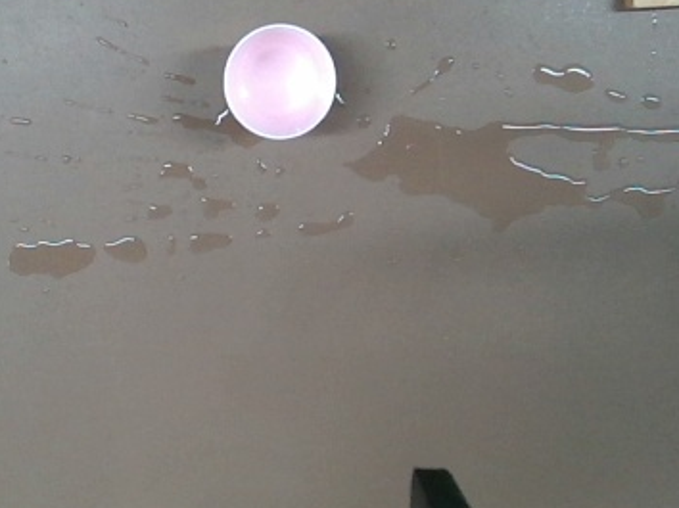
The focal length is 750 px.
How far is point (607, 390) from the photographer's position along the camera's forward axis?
0.675 m

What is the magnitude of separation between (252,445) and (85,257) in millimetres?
221

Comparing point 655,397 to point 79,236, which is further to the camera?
point 655,397

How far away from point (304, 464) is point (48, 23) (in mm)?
432

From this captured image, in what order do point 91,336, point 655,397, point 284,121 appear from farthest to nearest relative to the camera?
point 655,397 > point 91,336 > point 284,121

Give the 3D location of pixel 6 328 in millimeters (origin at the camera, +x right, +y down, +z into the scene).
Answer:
(-287, 65, 612)

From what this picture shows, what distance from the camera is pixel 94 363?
0.627 meters

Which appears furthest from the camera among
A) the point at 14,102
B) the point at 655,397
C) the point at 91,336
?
the point at 655,397

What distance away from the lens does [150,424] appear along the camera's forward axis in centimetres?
64.6

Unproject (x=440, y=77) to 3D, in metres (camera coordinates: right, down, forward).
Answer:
(0.077, -0.138, 0.592)

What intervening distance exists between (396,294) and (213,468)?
22.6cm

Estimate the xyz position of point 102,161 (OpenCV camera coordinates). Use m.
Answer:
(-0.192, -0.075, 0.583)

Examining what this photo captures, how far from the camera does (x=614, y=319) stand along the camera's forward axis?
0.659 metres

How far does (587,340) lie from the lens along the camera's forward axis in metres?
0.662

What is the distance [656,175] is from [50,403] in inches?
21.36

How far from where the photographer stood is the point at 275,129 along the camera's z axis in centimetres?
52.1

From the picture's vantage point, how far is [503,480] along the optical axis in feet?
2.261

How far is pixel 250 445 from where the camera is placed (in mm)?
660

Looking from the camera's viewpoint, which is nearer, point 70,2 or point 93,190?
point 70,2

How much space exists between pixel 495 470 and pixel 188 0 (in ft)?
1.571

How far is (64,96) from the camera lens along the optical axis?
56.6 cm

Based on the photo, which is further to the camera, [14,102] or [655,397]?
[655,397]

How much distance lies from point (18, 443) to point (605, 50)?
1.943 ft
